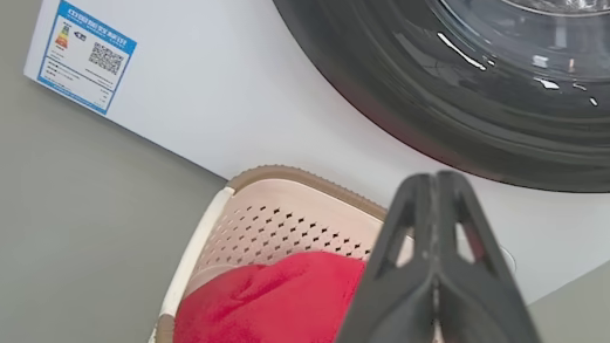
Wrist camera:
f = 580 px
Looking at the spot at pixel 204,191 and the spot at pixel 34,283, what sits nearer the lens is the spot at pixel 34,283.
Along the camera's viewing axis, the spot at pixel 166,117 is 60.5 centimeters out.
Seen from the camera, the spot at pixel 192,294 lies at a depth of 54.4 centimeters.
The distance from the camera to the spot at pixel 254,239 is 58.5 centimeters.
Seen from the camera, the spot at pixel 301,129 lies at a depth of 56.7 centimeters.
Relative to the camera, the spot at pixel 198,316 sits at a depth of 52.3 centimeters.
